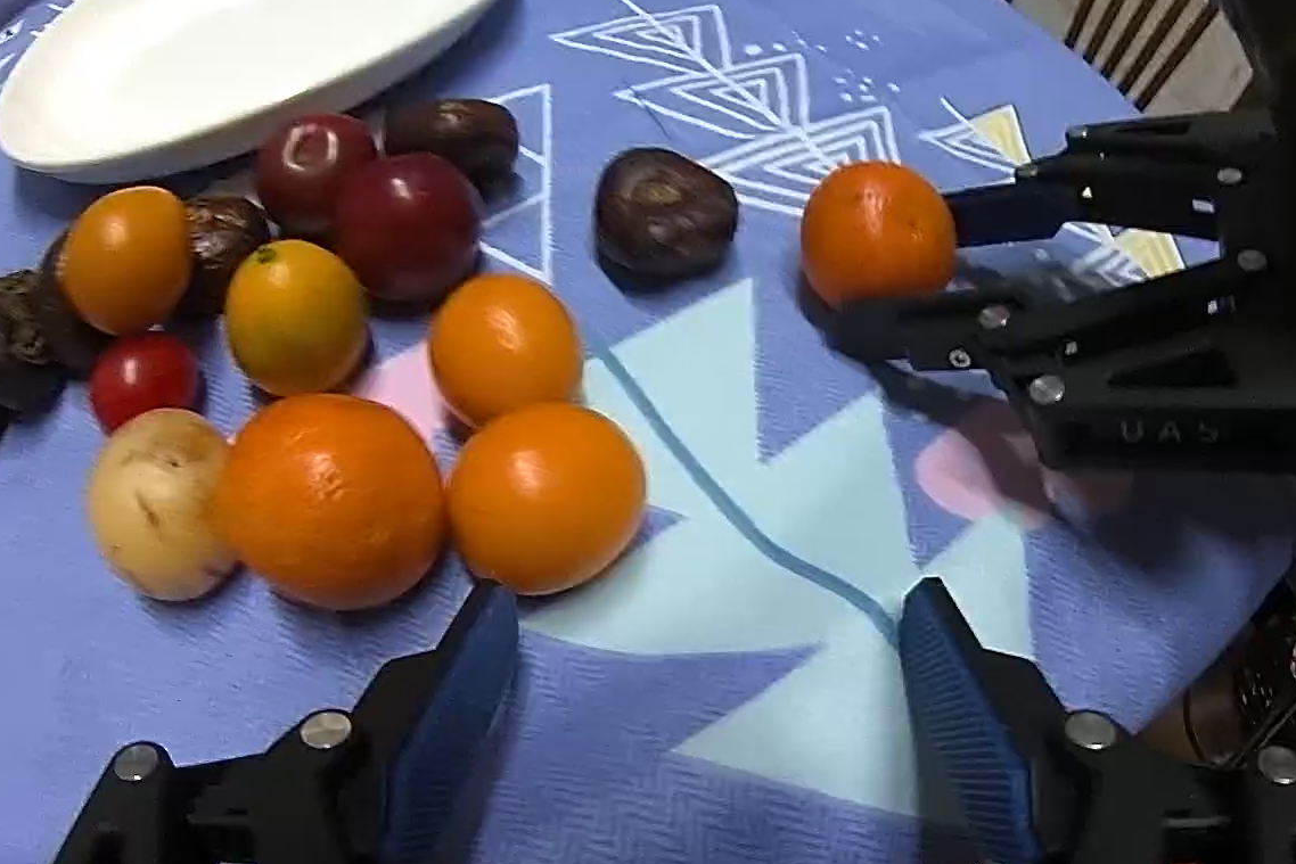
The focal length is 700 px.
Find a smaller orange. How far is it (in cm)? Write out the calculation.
Position in the image: (500, 343)
Edges: (430, 366), (573, 323)
Size in the image = √((573 - 430)² + (366 - 323)²) = 149 px
Real size ≈ 3.2 cm
Depth = focal length · real size / size in the image = 700 · 3.2 / 149 = 15.0 cm
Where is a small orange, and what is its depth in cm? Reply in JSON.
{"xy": [544, 492], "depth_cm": 11.9}
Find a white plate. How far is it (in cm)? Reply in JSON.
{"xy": [272, 14], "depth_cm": 24.1}
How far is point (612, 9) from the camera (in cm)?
27.5
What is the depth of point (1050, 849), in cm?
5.4
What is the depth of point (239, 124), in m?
0.162
